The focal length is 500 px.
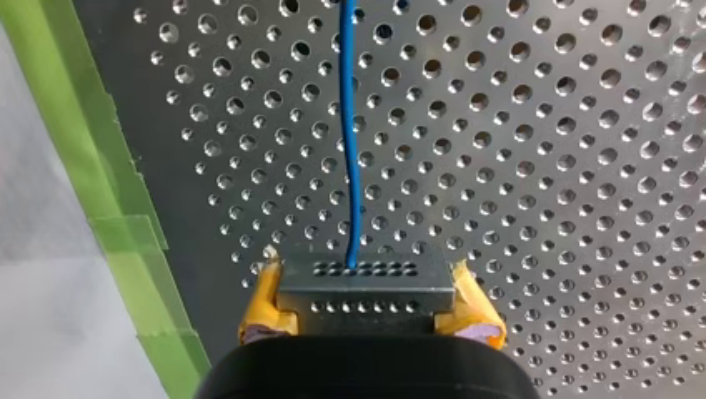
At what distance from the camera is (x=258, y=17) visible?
233 mm

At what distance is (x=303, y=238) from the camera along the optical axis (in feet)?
0.963

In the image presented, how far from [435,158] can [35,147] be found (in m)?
0.219

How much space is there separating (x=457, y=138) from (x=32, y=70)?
0.715 feet

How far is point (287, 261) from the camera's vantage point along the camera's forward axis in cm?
12.8

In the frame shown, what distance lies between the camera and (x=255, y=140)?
0.264 m

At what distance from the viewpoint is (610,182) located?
0.262 metres

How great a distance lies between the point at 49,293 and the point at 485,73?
12.12 inches

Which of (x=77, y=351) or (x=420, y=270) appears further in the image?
(x=77, y=351)

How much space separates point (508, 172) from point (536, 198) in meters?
0.023

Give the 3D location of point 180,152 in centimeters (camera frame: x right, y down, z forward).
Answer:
(-9.4, -3.3, 27.1)

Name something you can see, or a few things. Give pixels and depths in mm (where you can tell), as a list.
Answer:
- blue cable (350, 150)
- rigid connector (363, 288): 116 mm

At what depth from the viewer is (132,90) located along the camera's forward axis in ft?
0.837

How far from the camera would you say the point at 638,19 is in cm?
22.2

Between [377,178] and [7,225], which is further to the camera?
[7,225]

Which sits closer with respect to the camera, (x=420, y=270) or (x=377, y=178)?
(x=420, y=270)

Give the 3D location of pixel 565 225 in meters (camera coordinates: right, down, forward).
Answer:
(0.117, 0.007, 0.280)

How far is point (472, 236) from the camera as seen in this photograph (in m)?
0.285
